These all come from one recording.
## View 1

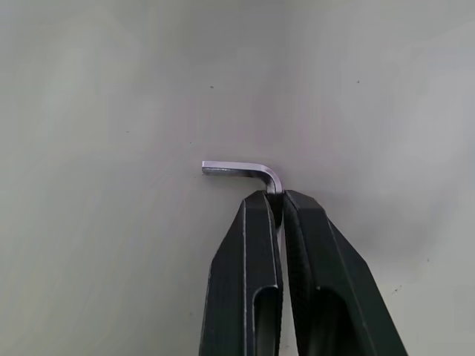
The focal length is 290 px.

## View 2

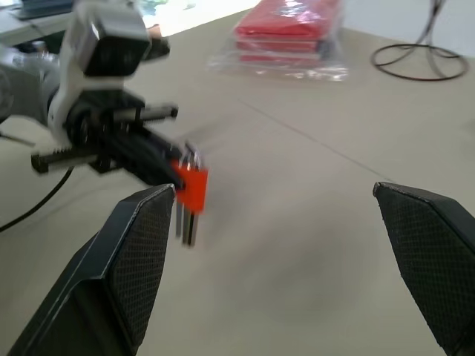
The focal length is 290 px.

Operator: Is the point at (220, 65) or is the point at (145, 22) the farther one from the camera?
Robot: the point at (220, 65)
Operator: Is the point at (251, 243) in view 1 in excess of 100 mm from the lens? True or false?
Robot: false
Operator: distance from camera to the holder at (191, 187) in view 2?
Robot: roughly 205 mm
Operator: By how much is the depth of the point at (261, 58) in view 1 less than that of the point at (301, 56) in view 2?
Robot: 432 mm
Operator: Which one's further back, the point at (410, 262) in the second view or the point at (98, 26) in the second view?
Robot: the point at (98, 26) in the second view
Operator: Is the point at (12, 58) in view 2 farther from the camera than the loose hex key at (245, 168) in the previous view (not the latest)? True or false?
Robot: true
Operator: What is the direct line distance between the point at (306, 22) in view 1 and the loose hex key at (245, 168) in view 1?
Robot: roughly 57 mm
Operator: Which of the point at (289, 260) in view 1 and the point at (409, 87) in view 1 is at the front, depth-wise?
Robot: the point at (289, 260) in view 1
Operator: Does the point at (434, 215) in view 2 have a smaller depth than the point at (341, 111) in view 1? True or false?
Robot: true
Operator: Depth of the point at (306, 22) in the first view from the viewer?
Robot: roughly 104 mm
